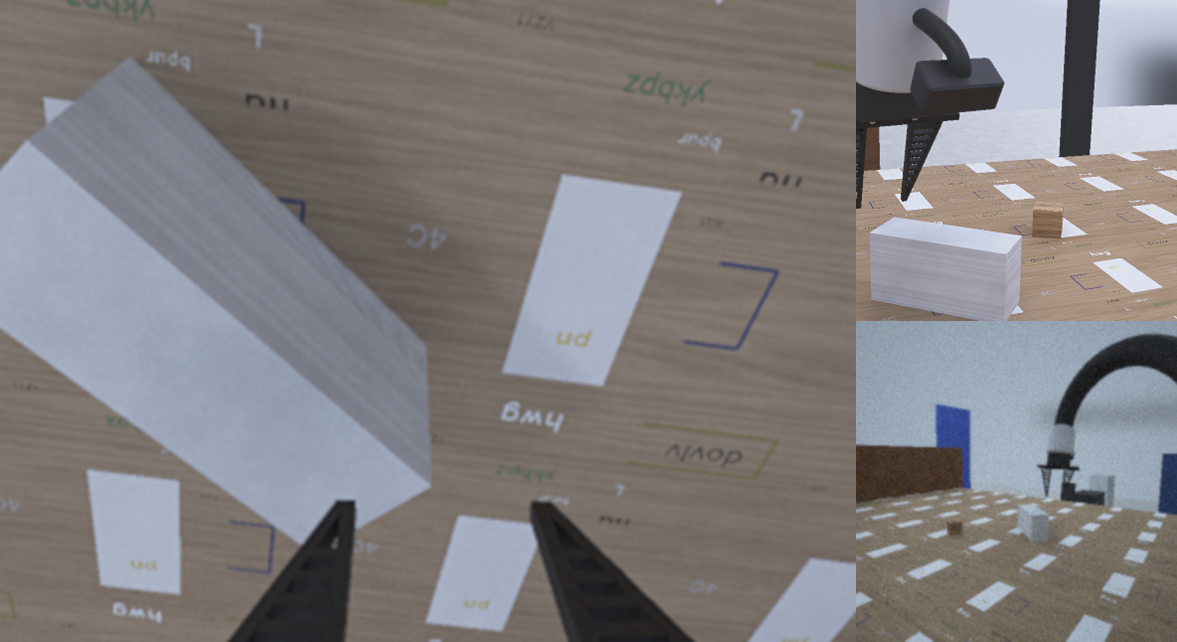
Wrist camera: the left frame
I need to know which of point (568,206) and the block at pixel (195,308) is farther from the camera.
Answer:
Point (568,206).
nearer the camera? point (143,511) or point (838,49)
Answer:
Point (838,49).
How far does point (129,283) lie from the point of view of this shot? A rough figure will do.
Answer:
6 inches.
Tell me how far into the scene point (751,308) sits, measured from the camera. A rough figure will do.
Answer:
10 inches.
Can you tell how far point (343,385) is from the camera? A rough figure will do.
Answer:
8 inches.
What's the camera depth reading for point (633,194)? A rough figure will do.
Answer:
9 inches.
